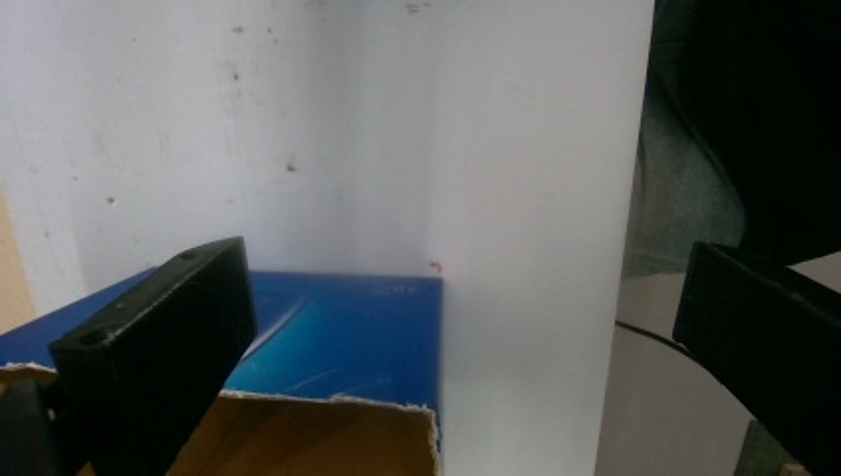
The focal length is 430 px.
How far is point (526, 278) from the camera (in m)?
0.346
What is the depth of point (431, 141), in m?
0.320
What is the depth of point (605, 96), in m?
0.305
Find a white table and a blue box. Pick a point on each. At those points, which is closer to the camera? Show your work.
White table: pixel (397, 149), depth: about 32.4 cm
Blue box: pixel (340, 348), depth: about 23.9 cm
Depths: 23.9 < 32.4
Closer: blue box
